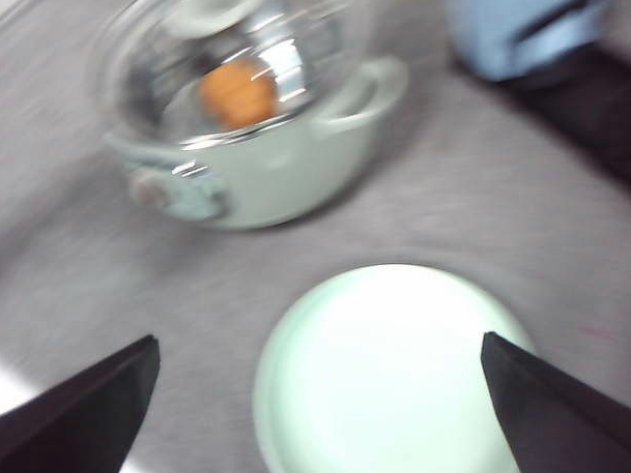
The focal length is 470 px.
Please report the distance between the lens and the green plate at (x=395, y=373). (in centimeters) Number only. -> 36.7
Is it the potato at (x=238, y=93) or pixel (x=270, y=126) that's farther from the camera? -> potato at (x=238, y=93)
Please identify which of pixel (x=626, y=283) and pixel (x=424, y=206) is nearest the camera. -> pixel (x=626, y=283)
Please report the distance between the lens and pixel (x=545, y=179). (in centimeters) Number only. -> 43.9
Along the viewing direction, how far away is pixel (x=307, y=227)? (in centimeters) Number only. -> 45.8
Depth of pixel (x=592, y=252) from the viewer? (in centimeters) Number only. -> 39.6
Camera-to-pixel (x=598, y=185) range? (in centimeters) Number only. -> 42.6
